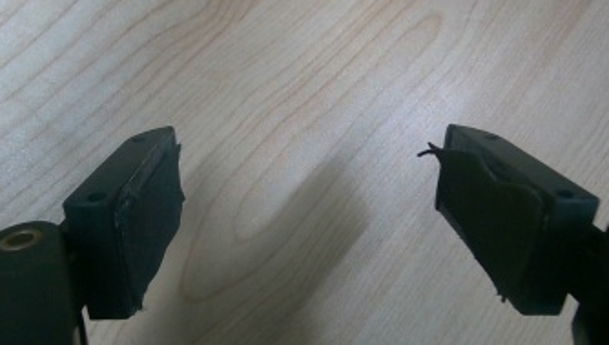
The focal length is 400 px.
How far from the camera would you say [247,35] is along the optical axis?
12.5 cm

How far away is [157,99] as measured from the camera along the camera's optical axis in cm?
11.6

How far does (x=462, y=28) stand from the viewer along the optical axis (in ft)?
0.477

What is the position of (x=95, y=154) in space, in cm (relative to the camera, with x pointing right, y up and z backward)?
(-6.0, 0.5, -11.0)

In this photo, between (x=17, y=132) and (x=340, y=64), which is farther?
(x=340, y=64)

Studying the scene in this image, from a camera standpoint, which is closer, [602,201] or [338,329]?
[338,329]

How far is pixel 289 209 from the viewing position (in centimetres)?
12.3

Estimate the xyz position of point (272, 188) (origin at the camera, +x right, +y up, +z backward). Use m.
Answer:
(-0.010, -0.005, -0.122)

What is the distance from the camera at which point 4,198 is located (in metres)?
0.103

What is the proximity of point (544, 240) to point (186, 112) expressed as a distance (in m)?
0.095

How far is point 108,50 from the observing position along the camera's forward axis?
4.49 inches

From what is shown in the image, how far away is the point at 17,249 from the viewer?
0.065 meters

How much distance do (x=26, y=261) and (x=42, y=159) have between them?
0.184ft

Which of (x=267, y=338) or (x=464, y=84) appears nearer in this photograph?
(x=267, y=338)

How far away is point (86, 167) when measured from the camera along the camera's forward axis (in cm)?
11.0

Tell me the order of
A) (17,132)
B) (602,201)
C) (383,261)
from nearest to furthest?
(17,132)
(383,261)
(602,201)

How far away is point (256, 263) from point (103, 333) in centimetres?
4.6

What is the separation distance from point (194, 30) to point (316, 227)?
73 millimetres

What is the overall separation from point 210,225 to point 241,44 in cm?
5.8

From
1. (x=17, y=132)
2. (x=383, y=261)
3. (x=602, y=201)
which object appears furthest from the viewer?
(x=602, y=201)

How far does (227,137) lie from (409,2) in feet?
0.268

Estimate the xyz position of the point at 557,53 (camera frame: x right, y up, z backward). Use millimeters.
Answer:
(97, 46, -155)

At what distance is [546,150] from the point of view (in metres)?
0.149
